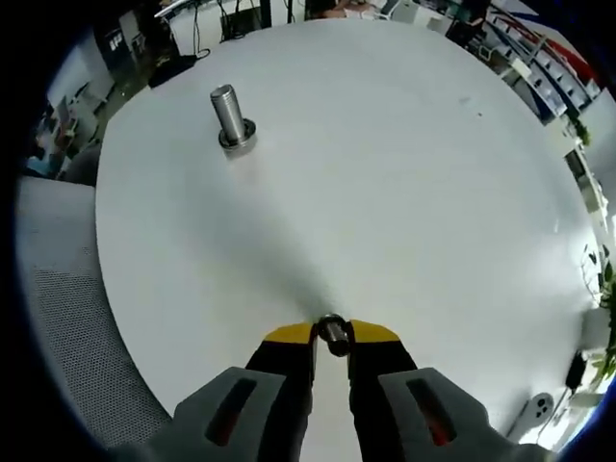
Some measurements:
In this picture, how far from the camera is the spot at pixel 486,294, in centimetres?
14.6 centimeters.
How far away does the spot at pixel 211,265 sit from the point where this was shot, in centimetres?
13.9 centimeters.
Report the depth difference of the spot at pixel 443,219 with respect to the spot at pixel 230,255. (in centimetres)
2.1 centimeters.
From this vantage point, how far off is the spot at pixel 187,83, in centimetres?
20.9 centimeters.
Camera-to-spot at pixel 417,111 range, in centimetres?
20.7 centimeters.
